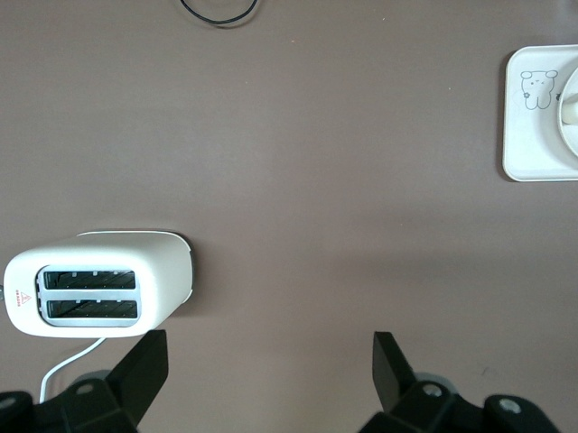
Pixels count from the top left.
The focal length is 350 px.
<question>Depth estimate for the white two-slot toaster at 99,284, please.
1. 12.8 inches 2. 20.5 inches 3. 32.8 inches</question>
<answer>2</answer>
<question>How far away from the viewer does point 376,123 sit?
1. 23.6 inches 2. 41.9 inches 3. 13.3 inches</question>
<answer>1</answer>
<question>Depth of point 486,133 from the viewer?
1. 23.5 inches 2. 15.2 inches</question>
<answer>1</answer>
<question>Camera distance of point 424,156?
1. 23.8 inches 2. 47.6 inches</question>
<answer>1</answer>
